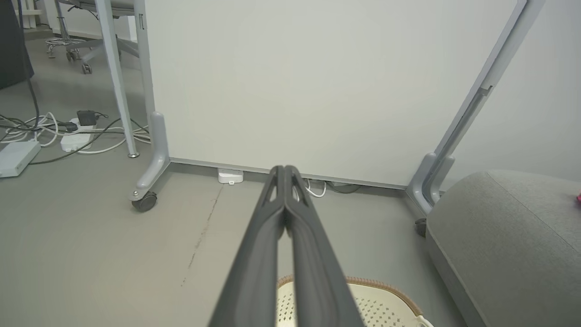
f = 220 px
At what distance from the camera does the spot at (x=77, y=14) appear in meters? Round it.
2.22
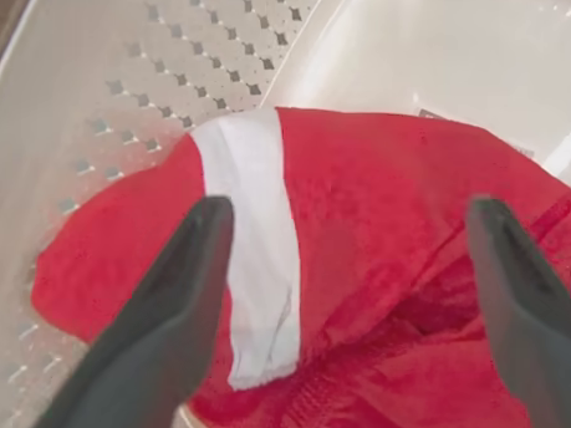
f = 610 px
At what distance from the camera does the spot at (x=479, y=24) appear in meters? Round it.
0.25
